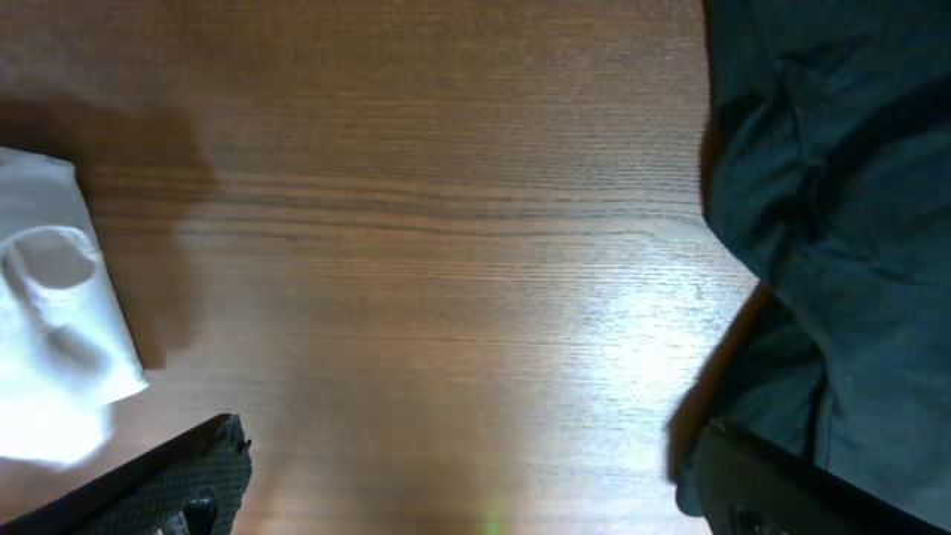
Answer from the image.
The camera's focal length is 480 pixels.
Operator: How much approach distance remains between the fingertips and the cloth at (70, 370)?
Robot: 160 millimeters forward.
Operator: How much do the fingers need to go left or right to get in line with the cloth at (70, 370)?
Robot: Around 241 millimeters to the left.
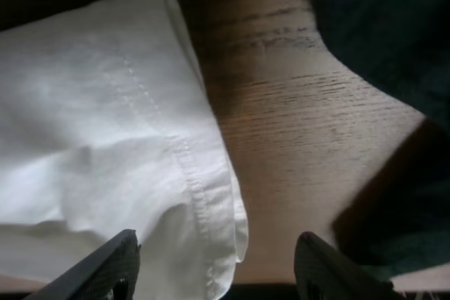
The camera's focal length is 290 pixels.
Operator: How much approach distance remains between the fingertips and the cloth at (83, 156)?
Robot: 19 millimeters forward.
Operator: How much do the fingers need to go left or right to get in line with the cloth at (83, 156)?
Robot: Around 48 millimeters to the left.
